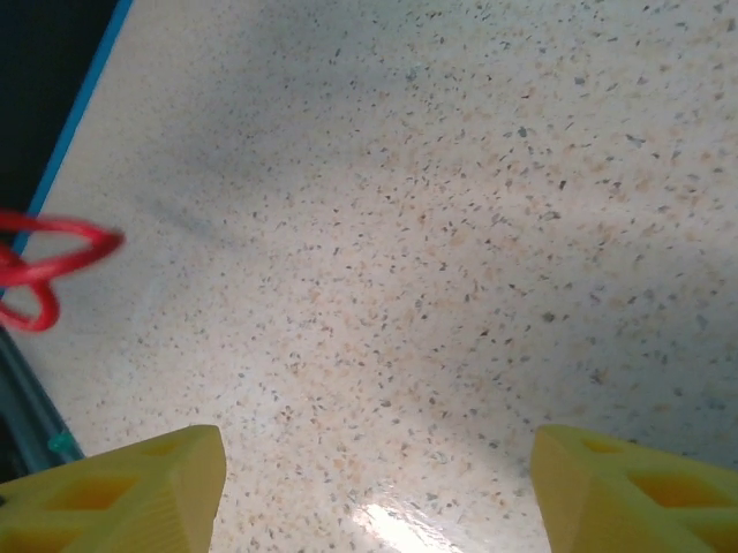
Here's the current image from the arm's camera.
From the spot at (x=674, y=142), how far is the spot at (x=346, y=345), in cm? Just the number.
14.1
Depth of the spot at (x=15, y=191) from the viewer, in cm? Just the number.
55.0
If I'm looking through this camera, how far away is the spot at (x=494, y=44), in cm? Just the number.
19.4
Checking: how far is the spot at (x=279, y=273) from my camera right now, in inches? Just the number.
9.3
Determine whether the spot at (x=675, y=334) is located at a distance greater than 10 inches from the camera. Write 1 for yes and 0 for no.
0
